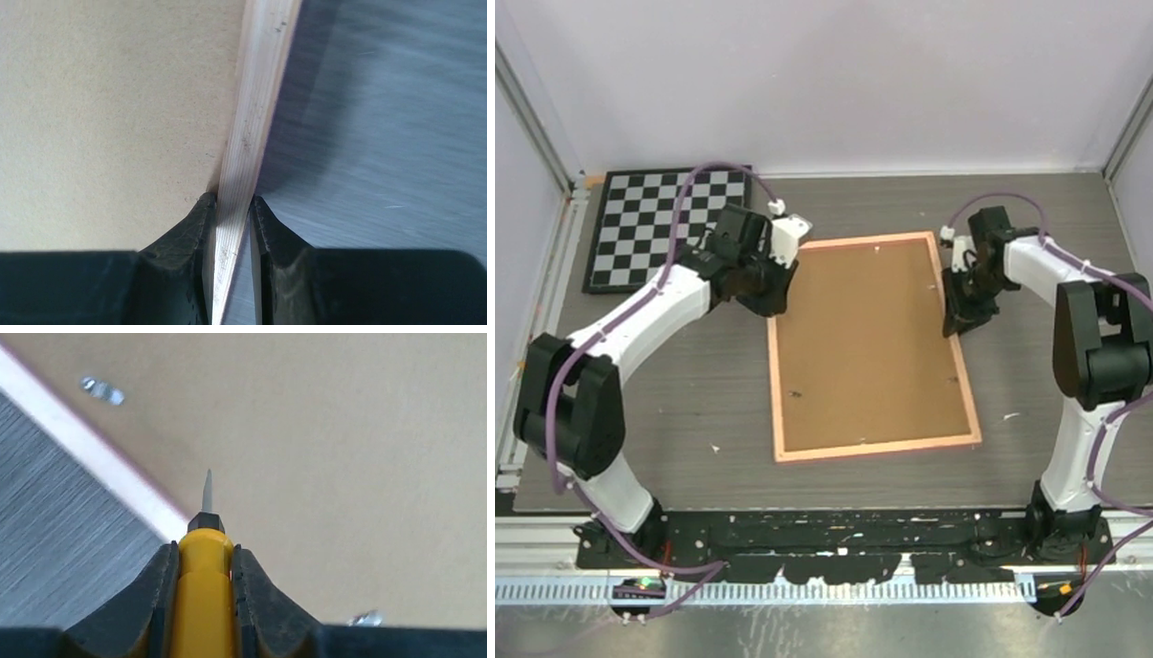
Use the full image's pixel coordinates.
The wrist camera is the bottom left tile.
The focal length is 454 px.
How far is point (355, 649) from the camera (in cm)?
3.3
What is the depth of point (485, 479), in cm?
25.0
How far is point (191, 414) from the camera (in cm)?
23.7
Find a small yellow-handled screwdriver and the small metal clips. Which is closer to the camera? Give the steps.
Small yellow-handled screwdriver: at (203, 655), depth ≈ 8.8 cm
Small metal clips: at (102, 389), depth ≈ 23.3 cm
Compare the depths: 8.8 < 23.3
Closer: small yellow-handled screwdriver
